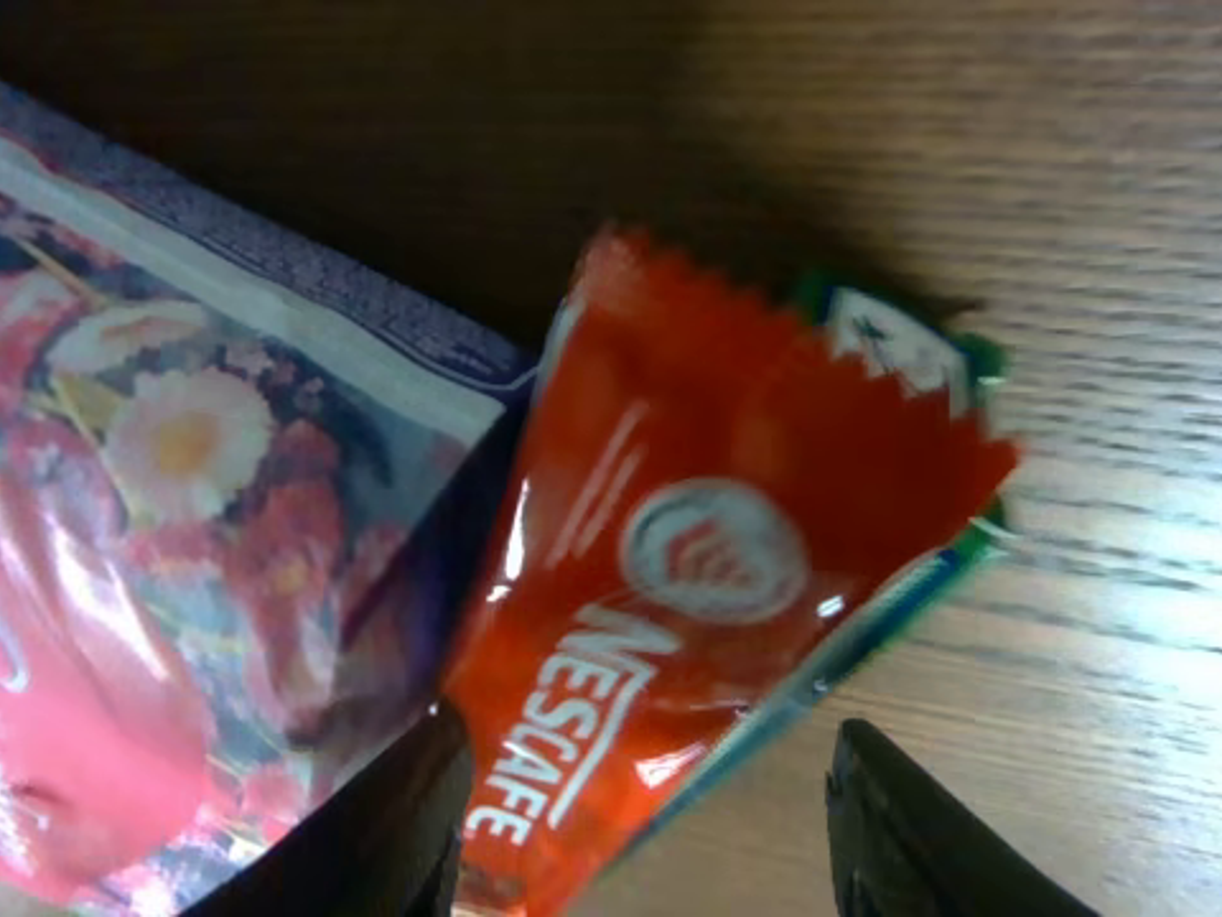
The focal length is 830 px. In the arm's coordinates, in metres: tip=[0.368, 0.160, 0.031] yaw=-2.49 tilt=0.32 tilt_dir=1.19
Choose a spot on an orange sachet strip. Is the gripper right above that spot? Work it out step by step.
Orange sachet strip: pixel (742, 480)
Going straight down, the gripper lands at: (640, 758)
Offset right in the picture ≈ 0.008 m
Offset up in the picture ≈ 0.035 m
Picture right, in the arm's axes = (cos(yaw), sin(yaw)) = (cos(-2.49), sin(-2.49)) = (-0.795, -0.606)
Picture up, in the arm's axes = (-sin(yaw), cos(yaw)) = (0.606, -0.795)
Move = offset right × picture right + offset up × picture up = 0.008 × (-0.795, -0.606) + 0.035 × (0.606, -0.795) = (0.015, -0.033) m
New position = tip + move = (0.368, 0.160) + (0.015, -0.033) = (0.383, 0.127) m
Distance to move = √(0.015² + (-0.033)²) = 0.036 m
Lined up (within 0.02 m)? 0.036 ≥ 0.02, so no
